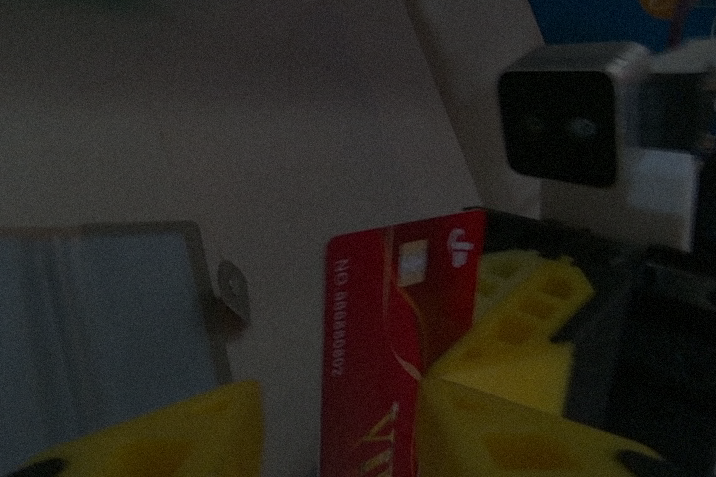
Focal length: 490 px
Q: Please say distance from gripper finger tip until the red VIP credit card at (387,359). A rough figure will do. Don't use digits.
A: twenty-eight millimetres
